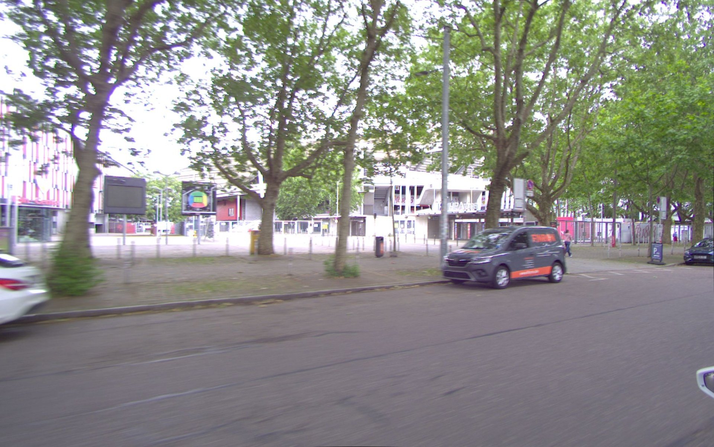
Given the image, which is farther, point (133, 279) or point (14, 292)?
point (133, 279)

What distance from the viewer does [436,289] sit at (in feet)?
32.4

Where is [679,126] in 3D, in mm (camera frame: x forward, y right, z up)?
(19757, 17250, 5135)

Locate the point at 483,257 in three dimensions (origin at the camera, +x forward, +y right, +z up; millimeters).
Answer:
(10066, 3406, -823)

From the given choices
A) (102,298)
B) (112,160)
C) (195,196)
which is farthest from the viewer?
(195,196)

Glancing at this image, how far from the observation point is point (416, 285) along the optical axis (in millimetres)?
10650

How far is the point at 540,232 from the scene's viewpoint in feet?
38.4

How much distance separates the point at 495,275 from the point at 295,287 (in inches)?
218

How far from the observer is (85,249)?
861cm

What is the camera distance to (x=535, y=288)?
10038mm

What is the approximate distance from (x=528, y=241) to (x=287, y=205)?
66431 millimetres

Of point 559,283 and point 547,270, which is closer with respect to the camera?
point 559,283

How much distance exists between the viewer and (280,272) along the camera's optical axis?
12.4m

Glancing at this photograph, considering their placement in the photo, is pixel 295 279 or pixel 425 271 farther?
pixel 425 271

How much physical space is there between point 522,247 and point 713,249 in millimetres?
15924

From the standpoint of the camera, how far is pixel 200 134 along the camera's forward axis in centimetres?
2023

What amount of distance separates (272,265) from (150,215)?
59549mm

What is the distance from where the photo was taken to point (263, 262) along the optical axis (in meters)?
15.3

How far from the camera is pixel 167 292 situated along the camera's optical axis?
28.7 feet

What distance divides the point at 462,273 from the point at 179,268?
31.7ft

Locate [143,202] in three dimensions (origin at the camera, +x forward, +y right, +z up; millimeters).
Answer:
(29760, -17582, 1839)

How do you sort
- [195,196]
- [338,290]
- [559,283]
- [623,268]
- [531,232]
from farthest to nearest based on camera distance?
[195,196], [623,268], [531,232], [559,283], [338,290]

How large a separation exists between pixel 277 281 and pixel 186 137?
17439mm
